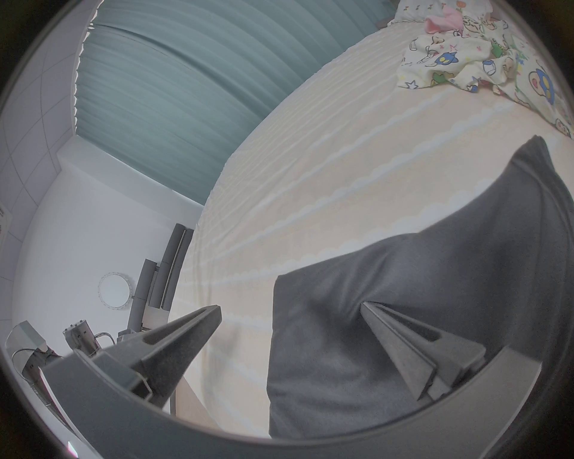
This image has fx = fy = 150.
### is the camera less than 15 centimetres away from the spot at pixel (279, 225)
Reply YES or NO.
NO

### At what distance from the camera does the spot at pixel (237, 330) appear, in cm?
22.7 centimetres

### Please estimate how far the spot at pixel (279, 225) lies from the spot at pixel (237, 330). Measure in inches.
7.6 inches

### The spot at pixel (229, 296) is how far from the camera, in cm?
28.6 centimetres

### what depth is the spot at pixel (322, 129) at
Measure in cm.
29.9 centimetres

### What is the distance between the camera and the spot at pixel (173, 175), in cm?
176.7 centimetres

